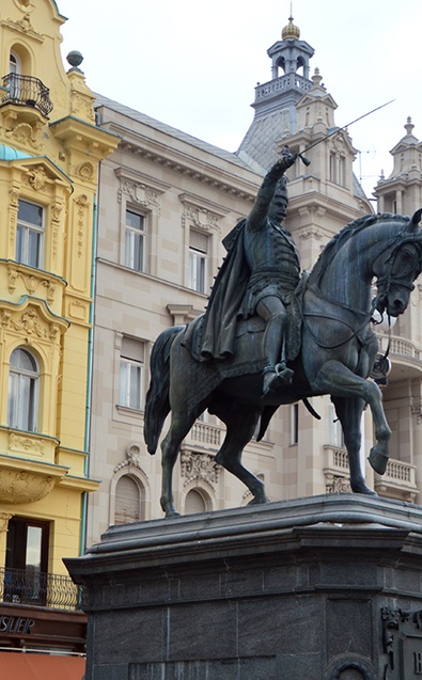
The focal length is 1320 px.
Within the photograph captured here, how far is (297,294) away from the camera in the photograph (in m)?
13.6

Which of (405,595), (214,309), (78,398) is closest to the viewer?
(405,595)

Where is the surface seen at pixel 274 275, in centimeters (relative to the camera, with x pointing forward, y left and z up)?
(1373, -66, 67)

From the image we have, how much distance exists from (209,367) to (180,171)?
24.7 m

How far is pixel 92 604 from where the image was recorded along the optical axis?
45.3 ft

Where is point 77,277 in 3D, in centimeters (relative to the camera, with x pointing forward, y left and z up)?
(3512, 356, 168)

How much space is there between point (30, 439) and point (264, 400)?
18.8 m

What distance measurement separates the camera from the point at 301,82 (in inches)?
2118

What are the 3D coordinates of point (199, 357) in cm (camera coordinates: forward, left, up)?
(1414, 13, -18)

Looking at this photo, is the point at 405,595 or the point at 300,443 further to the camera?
the point at 300,443

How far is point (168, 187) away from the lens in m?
38.1

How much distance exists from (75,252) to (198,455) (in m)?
6.68

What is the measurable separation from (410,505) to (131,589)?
2962mm

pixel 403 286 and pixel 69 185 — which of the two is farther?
pixel 69 185

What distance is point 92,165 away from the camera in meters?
36.0

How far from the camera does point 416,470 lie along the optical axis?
43.0 metres

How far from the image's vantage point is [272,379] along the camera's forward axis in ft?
42.5

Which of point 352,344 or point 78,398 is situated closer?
point 352,344

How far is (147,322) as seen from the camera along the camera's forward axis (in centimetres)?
3696

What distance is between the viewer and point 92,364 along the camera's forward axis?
115ft

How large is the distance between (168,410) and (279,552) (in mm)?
3779

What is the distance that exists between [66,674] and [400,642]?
20.7 m

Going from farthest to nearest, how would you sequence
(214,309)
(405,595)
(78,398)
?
(78,398), (214,309), (405,595)
